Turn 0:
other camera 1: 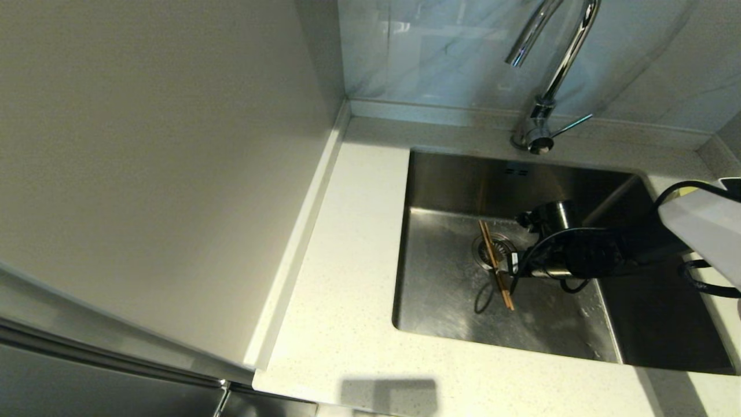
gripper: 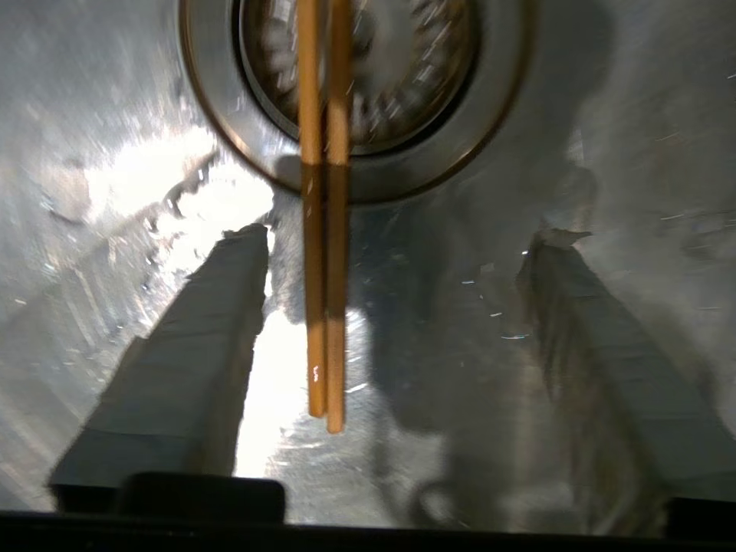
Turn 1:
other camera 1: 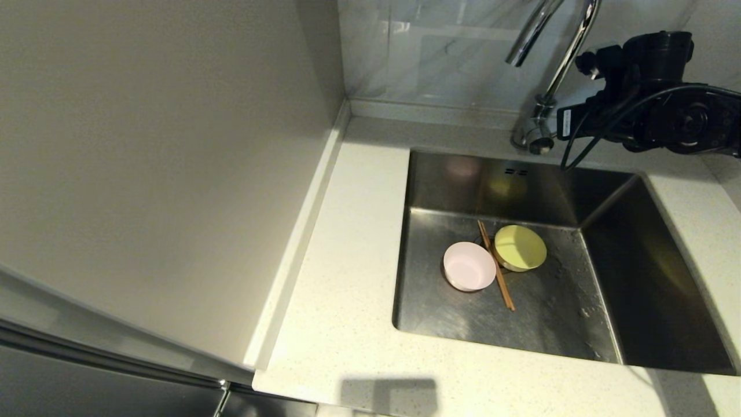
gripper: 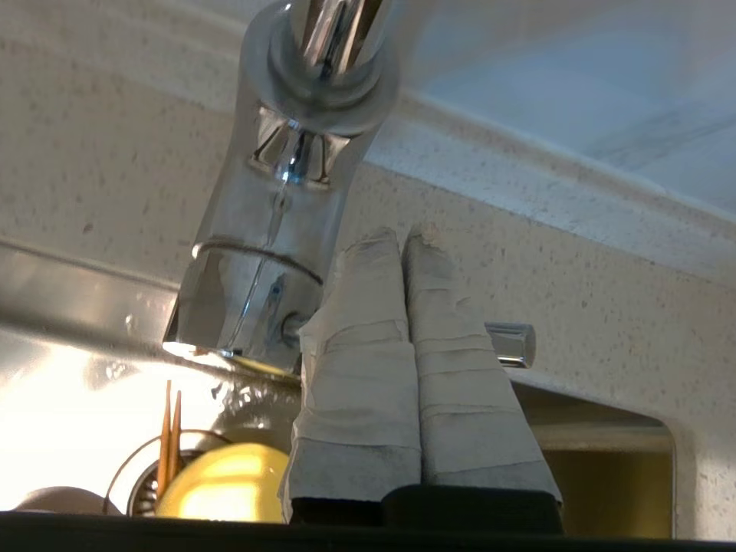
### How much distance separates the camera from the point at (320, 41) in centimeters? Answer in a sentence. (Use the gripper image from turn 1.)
The camera sees the point at (320, 41) at a depth of 11.9 cm.

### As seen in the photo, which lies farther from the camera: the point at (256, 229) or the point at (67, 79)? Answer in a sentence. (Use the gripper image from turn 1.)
Seen from the camera, of the point at (256, 229) and the point at (67, 79) the further one is the point at (67, 79).

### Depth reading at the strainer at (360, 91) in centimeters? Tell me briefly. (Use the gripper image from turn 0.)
The strainer at (360, 91) is at a depth of 17.5 cm.

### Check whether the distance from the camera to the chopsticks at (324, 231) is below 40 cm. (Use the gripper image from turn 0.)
yes

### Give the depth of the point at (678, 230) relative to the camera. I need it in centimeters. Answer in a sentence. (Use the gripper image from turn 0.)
From where the picture was taken, the point at (678, 230) is about 19.5 cm away.

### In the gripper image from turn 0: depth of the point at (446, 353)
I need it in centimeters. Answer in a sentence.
Measured from the camera, the point at (446, 353) is 20.9 cm away.

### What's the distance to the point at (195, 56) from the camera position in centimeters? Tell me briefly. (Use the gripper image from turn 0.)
The depth of the point at (195, 56) is 16.9 cm.

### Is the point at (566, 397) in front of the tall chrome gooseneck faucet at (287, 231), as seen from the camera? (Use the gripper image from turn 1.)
no

